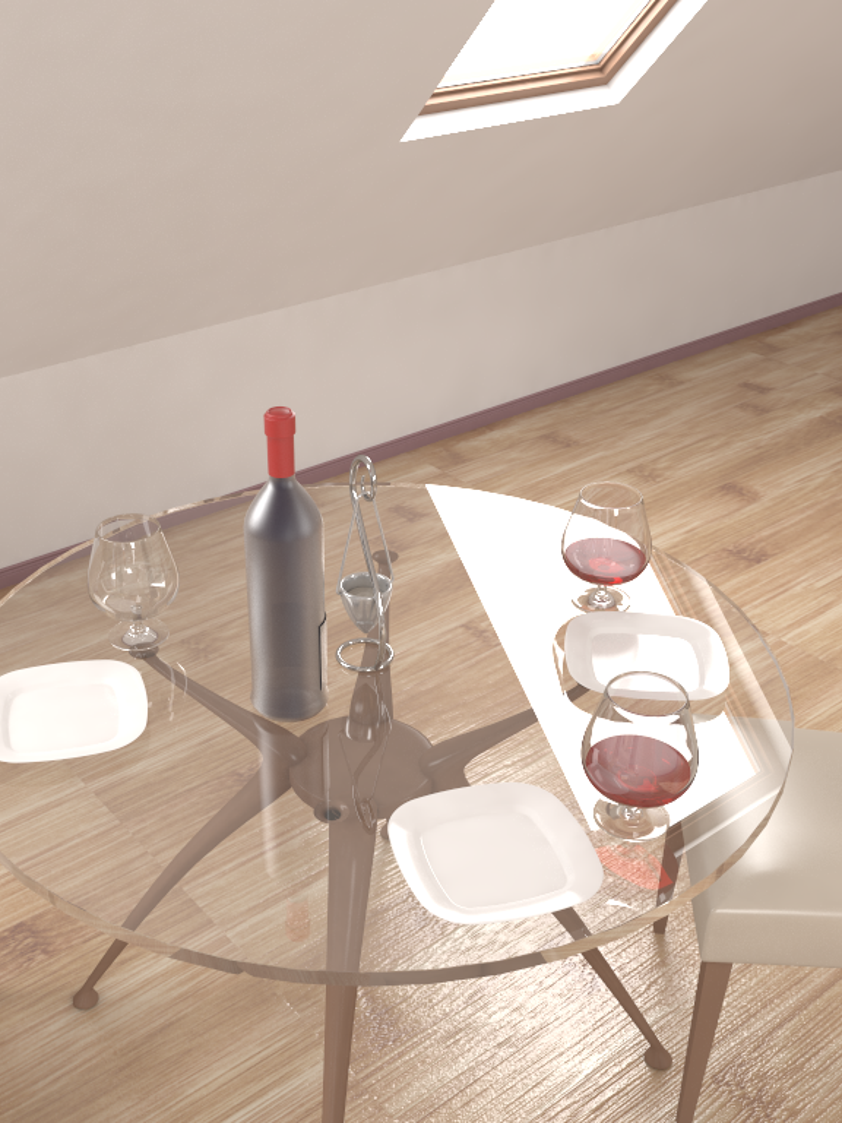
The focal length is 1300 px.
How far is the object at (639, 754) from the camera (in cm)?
153.3
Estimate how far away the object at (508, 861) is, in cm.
150.7
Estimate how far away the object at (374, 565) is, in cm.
181.3
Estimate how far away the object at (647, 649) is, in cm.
186.0
